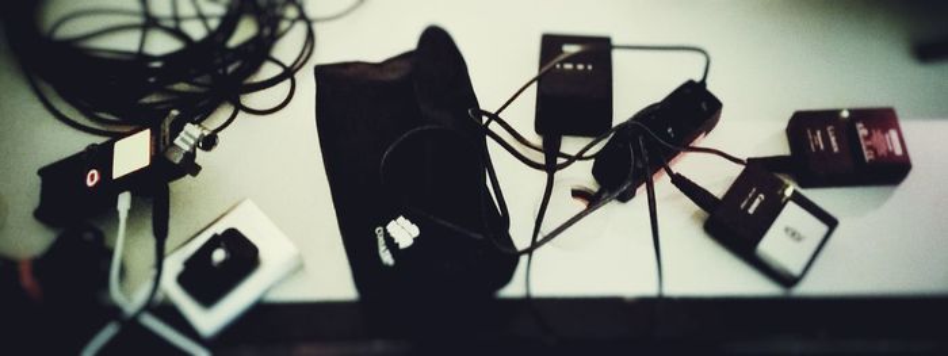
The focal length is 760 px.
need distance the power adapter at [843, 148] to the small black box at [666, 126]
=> Roughly 13.7 cm.
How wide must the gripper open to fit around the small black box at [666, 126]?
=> Roughly 4.2 cm.
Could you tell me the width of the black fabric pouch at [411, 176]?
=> Roughly 12.3 cm.
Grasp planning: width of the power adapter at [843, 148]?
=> Roughly 5.8 cm.
